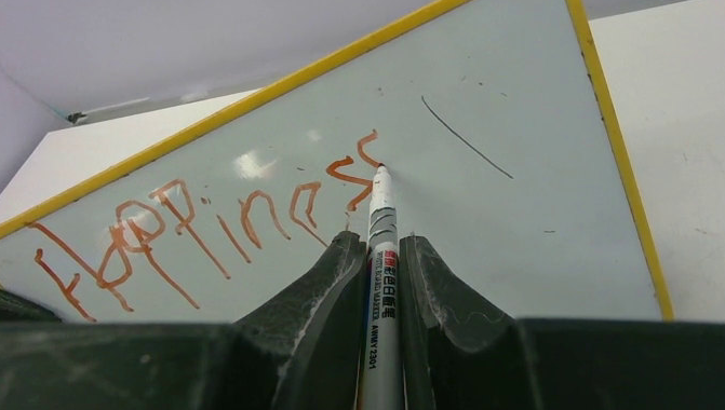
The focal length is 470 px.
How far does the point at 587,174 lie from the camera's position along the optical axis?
204mm

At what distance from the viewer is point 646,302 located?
230 mm

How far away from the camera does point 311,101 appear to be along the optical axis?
198mm

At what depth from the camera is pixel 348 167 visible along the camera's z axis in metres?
0.209

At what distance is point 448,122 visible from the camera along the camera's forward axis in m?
0.198

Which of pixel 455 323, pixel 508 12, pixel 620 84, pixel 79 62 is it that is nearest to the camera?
pixel 455 323

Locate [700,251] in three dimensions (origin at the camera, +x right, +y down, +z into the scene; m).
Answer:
(0.211, 0.030, 0.279)

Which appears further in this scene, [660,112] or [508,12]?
[660,112]

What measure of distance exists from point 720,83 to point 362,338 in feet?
1.242

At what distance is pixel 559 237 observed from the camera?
0.217 metres

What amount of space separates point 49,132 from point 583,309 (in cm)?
93.2

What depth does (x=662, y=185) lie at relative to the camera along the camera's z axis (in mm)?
313

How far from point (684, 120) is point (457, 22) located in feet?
0.833

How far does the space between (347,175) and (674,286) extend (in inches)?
8.55

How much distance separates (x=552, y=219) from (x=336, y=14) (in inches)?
16.56

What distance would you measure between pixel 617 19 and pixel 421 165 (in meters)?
0.339

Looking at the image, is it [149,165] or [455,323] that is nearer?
[455,323]

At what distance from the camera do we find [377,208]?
16.8cm

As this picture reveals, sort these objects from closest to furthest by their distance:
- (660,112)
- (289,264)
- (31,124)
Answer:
1. (289,264)
2. (660,112)
3. (31,124)

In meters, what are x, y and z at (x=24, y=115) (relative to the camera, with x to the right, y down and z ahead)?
(-0.574, -0.152, 0.822)

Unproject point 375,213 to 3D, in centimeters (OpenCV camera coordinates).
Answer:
(0.5, 0.3, 16.5)

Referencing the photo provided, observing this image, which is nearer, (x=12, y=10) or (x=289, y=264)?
(x=289, y=264)

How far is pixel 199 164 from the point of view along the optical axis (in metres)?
0.211
